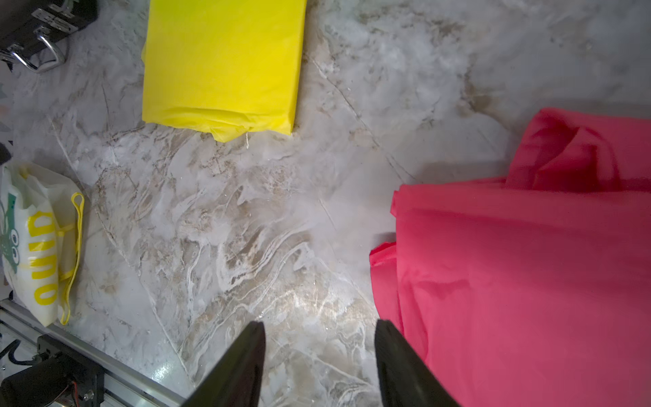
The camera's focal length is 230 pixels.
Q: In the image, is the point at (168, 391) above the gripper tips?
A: no
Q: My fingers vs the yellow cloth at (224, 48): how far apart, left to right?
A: 104 mm left
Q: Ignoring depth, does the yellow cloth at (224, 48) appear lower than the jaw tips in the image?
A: no
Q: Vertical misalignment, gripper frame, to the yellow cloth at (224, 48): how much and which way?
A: 116 mm up
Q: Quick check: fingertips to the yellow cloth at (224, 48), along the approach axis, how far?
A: 220 mm
